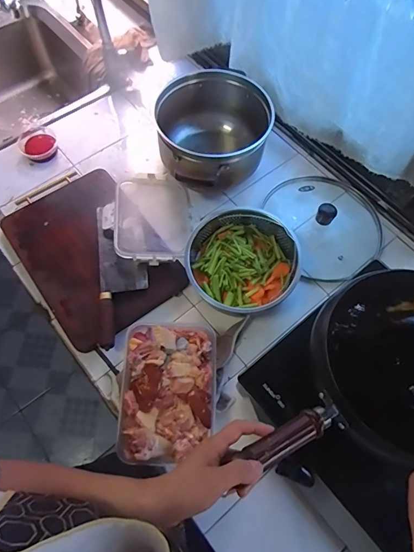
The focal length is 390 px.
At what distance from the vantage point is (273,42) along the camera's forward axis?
78.4 cm

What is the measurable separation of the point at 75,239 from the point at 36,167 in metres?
0.23

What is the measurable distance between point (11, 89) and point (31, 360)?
902mm

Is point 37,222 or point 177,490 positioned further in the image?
point 37,222

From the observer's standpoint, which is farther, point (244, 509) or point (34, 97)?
point (34, 97)

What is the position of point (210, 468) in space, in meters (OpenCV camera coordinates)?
(0.003, 0.190, 0.386)

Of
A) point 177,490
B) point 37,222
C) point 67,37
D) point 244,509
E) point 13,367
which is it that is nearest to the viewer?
point 177,490

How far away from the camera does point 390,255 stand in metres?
0.81

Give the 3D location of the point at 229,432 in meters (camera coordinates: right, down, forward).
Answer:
(0.024, 0.168, 0.419)

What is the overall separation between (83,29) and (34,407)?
3.883 ft

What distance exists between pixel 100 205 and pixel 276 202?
0.38m

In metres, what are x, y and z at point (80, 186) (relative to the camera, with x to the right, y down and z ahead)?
(-0.275, -0.193, 0.833)

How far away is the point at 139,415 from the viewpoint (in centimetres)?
61.4

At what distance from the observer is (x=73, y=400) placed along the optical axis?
1.33 m

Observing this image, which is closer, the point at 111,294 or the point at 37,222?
the point at 111,294

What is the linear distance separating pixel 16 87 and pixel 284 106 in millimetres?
874

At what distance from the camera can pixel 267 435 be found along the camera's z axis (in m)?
0.43

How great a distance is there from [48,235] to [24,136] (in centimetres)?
28.4

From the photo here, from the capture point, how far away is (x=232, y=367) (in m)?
0.70

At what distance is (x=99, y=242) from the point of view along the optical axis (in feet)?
2.51

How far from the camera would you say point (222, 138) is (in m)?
0.91

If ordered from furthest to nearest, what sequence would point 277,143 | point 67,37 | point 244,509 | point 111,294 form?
point 67,37
point 277,143
point 111,294
point 244,509

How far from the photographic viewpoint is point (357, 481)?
0.57 metres
